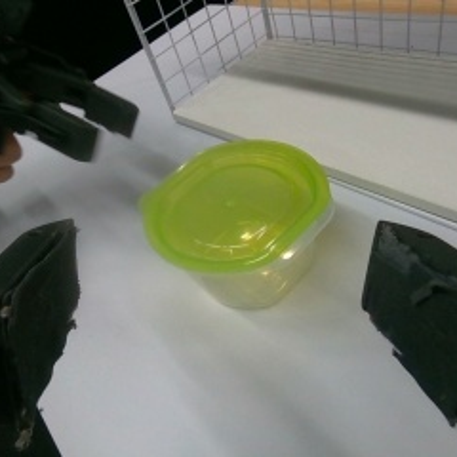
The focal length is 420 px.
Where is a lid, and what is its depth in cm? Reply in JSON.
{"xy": [233, 208], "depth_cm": 23.6}
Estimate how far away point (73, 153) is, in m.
0.246
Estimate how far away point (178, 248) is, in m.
0.224
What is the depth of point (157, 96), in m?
0.498
